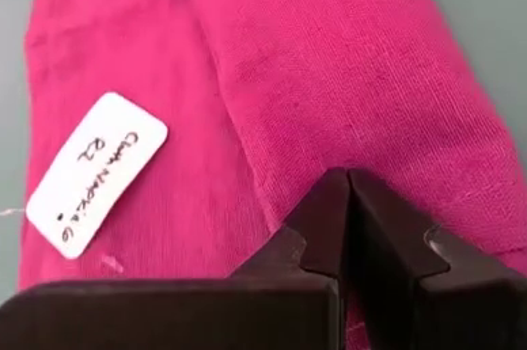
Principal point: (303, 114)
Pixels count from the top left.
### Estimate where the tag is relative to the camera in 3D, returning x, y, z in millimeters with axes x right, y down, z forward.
(-60, 8, 142)

